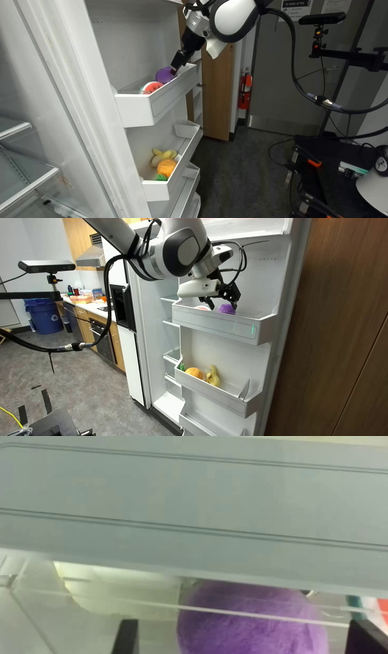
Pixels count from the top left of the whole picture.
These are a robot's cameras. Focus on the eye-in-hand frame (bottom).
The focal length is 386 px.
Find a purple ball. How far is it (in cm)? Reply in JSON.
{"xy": [248, 651], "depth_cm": 18.0}
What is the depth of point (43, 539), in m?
0.17
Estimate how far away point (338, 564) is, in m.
0.15
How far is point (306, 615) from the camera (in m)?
0.18
